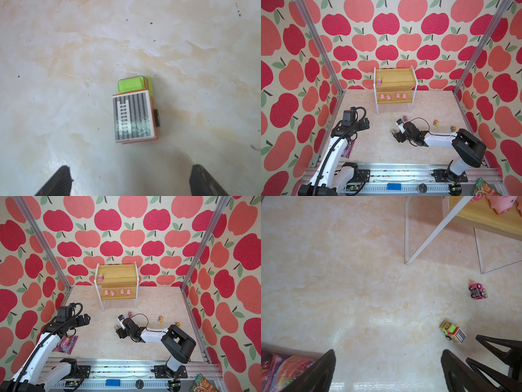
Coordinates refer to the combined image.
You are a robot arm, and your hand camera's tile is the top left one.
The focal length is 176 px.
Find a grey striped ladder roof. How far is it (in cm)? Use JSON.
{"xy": [134, 112], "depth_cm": 11.6}
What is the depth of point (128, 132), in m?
0.113
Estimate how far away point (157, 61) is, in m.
0.163
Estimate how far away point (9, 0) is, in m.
0.232
